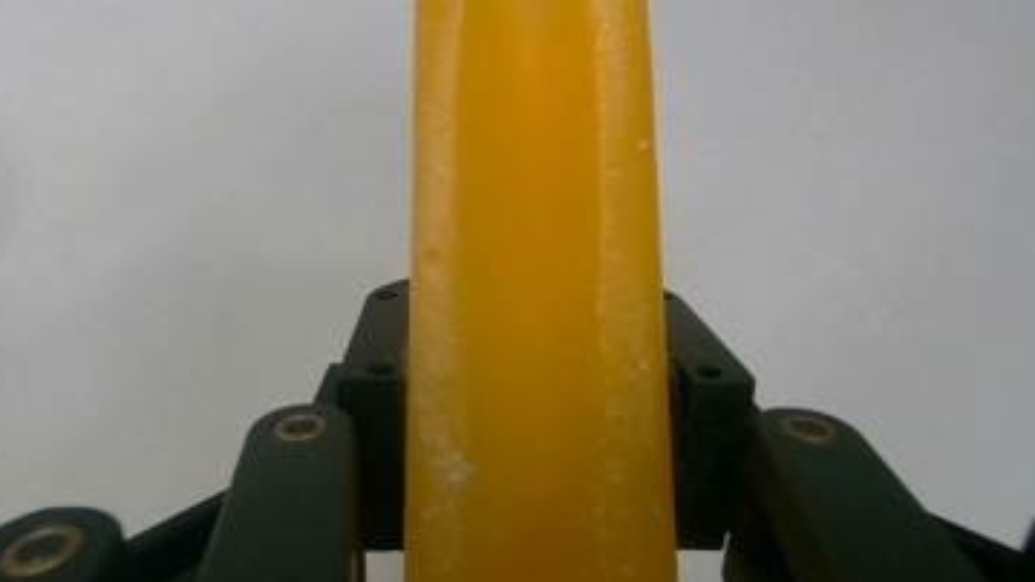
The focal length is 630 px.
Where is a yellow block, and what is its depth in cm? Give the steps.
Position in the image: (540, 497)
Edge pixels: (410, 345), (664, 345)
Size in the image = 664 − 410 = 254 px
Actual size ≈ 3.2 cm
Depth = focal length × actual size ÷ size in the image = 630 × 3.2 ÷ 254 = 7.9 cm
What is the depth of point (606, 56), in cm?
8.6
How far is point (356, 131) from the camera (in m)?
0.20
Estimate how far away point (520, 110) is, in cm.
8.3
